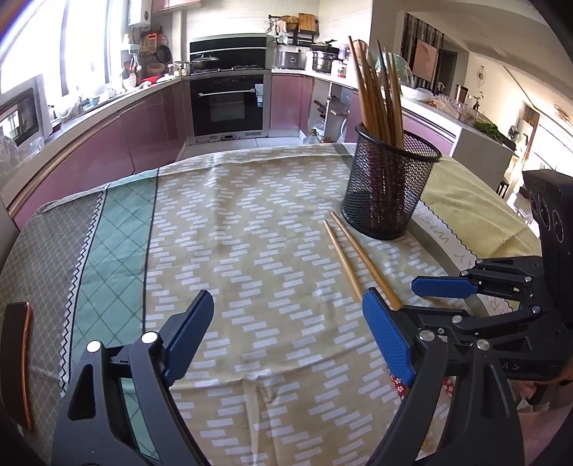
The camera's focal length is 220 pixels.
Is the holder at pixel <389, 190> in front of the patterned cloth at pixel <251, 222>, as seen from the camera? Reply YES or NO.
YES.
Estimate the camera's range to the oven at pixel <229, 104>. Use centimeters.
197.0 centimeters.
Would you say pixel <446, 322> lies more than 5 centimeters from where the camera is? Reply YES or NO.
YES.
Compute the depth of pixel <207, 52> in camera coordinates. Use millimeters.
1741 millimeters.
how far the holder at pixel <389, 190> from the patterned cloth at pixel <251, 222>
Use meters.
0.136 meters.
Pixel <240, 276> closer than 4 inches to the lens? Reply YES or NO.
NO.
